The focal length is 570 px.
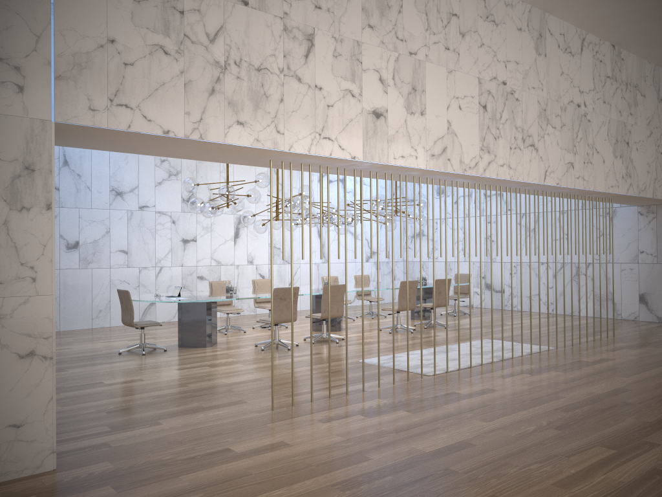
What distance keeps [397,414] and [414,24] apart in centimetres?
429

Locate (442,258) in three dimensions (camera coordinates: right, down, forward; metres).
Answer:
(3.25, 0.29, 16.70)

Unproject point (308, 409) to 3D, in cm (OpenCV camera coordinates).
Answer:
(-22, 158, 563)

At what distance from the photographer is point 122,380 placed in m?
7.02

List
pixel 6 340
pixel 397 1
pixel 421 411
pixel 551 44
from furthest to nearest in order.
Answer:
pixel 551 44
pixel 397 1
pixel 421 411
pixel 6 340

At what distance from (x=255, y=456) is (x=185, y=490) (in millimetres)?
722

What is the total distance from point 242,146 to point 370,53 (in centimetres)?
192

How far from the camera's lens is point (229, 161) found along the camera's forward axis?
236 inches

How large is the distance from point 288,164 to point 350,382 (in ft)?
8.67

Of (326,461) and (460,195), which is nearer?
(326,461)

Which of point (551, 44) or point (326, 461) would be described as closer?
point (326, 461)

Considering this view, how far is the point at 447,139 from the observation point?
271 inches

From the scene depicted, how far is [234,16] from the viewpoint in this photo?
200 inches

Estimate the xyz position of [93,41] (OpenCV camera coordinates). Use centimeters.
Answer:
(-178, -155, 431)

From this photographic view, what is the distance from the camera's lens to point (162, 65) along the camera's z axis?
15.2 feet

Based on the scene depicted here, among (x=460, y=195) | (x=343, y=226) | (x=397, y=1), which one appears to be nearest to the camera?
(x=397, y=1)

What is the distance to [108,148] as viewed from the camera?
5.21 m

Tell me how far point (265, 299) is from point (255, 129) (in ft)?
23.7

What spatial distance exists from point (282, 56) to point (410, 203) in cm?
1262

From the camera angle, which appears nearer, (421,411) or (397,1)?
(421,411)

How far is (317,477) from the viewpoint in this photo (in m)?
3.93

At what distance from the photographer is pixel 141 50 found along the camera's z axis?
4541mm

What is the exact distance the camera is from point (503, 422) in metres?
5.16
